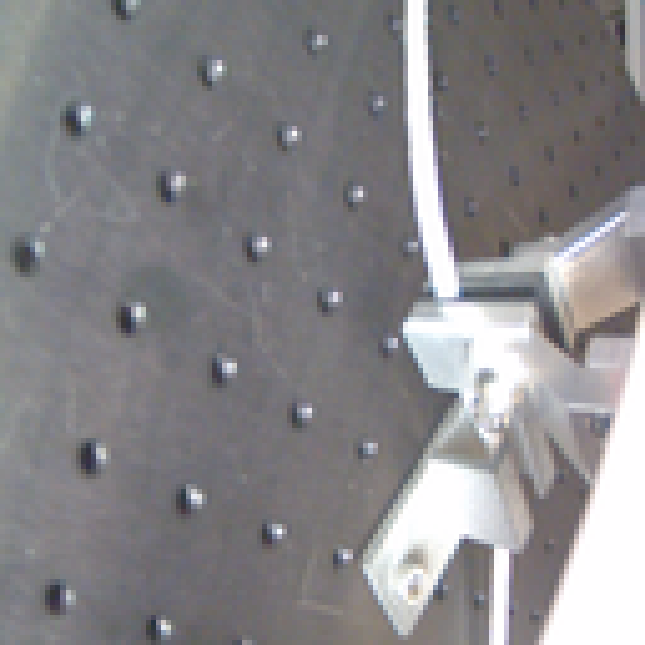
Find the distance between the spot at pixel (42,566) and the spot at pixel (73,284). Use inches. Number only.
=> 1.8
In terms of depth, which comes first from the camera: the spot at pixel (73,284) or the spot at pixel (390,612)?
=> spot at pixel (73,284)
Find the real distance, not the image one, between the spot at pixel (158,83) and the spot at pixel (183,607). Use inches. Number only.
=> 3.7
